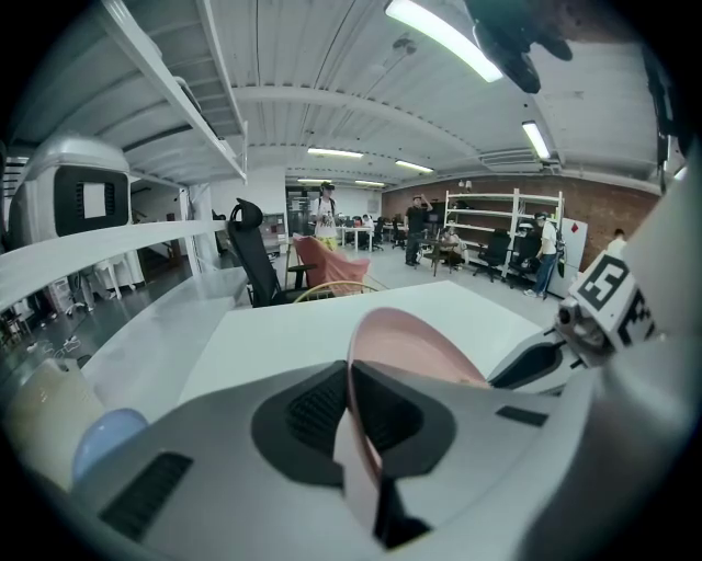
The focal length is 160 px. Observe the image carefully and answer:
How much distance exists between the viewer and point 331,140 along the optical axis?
10.122ft

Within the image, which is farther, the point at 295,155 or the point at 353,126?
the point at 295,155

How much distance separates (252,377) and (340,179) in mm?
5776

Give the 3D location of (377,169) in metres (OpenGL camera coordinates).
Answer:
(0.923, 3.573, -4.753)

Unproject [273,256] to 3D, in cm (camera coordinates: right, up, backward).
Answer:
(-217.2, 63.3, -447.5)

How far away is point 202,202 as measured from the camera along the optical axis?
114.4 centimetres

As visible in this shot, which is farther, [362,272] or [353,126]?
[353,126]

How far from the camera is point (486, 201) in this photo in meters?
3.51

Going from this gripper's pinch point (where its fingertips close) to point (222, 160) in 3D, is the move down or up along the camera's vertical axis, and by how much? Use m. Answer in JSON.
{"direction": "up", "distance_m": 0.750}

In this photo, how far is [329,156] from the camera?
385.1 cm

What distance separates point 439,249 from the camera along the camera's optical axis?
10.092 ft

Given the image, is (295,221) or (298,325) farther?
(295,221)

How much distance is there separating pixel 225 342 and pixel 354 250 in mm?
4916

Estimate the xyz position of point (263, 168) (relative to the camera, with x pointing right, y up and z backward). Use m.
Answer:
(-2.478, 3.219, -3.946)

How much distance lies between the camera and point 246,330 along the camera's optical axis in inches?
13.41

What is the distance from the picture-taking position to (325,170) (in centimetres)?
475.4

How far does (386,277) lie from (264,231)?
3.83 meters

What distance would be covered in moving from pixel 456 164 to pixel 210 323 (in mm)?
5792

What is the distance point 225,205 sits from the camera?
3.82 metres

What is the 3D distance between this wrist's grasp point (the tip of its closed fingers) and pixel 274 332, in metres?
0.30

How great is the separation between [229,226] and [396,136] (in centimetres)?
382.6

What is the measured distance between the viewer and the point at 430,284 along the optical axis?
0.58 metres

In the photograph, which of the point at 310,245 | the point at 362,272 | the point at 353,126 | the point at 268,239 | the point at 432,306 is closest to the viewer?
the point at 432,306

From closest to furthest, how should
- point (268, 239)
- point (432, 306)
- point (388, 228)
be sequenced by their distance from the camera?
point (432, 306) < point (268, 239) < point (388, 228)

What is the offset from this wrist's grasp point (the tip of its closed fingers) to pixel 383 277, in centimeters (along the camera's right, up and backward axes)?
(62.3, 7.5, -292.3)

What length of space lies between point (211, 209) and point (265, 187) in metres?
3.64

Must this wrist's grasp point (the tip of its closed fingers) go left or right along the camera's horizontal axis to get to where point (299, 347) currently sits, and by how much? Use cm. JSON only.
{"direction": "left", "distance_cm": 10.5}
